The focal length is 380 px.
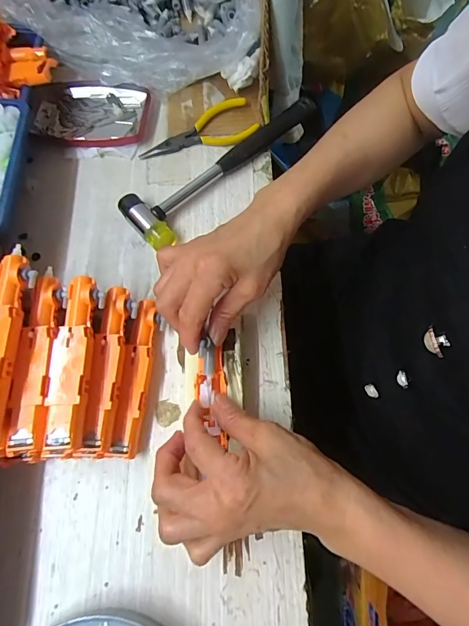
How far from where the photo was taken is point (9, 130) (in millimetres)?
353

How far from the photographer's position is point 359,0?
2.087 feet

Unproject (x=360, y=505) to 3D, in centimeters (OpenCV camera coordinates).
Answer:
(7.7, 11.2, 24.3)

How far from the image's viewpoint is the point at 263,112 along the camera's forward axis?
388 mm

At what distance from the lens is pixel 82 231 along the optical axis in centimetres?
37.5

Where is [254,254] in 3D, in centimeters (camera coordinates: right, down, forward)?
(1.5, -4.3, 26.2)

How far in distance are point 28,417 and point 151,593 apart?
5.84 inches

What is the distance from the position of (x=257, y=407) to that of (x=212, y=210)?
0.619 feet

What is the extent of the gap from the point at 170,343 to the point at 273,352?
0.291 ft

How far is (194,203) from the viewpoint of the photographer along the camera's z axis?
1.222 ft

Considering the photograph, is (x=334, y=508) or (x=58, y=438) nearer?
(x=334, y=508)

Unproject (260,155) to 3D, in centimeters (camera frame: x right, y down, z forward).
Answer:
(2.9, -16.7, 38.1)

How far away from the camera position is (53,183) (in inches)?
15.76

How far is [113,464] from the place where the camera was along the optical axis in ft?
1.063

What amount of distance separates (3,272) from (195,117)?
24.8cm

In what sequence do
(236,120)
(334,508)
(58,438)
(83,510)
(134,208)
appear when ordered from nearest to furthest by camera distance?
(334,508)
(58,438)
(83,510)
(134,208)
(236,120)

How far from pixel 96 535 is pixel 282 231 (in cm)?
25.6

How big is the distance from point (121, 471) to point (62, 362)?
99 millimetres

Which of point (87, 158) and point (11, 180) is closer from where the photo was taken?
point (11, 180)

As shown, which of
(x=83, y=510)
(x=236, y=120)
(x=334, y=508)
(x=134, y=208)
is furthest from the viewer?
(x=236, y=120)

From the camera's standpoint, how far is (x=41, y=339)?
29.4 centimetres

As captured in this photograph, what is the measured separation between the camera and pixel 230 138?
387 mm

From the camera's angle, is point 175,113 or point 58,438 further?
point 175,113
